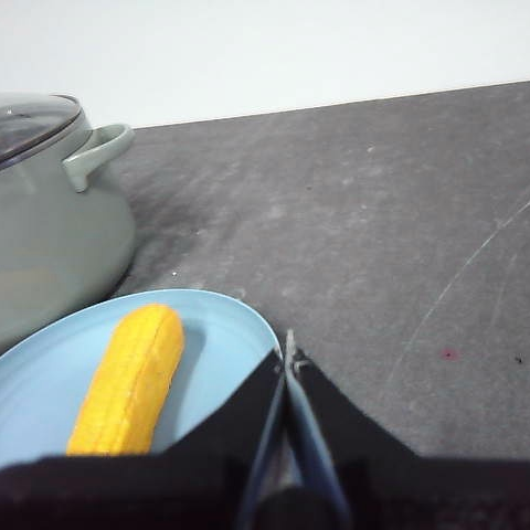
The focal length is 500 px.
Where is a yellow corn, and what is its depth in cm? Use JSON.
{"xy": [129, 387], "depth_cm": 26.1}
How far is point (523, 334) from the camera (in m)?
0.292
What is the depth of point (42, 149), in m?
0.328
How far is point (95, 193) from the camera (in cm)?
36.6
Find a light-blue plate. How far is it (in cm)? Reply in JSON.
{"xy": [14, 416], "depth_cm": 30.6}
